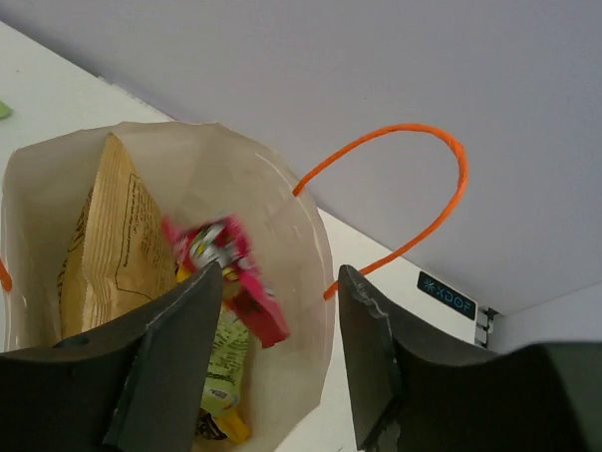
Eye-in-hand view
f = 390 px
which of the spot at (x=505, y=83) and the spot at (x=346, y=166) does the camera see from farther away spot at (x=346, y=166)
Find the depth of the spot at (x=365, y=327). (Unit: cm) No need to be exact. 9
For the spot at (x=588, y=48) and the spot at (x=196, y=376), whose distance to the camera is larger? spot at (x=588, y=48)
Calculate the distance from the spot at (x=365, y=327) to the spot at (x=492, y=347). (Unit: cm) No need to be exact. 62
